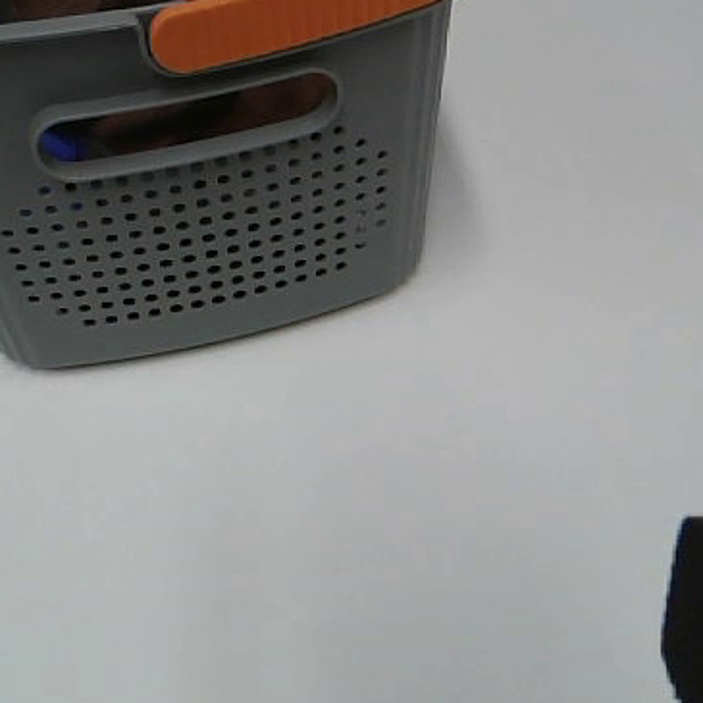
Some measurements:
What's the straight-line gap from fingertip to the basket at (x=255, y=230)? 31.8 cm from the fingertips.
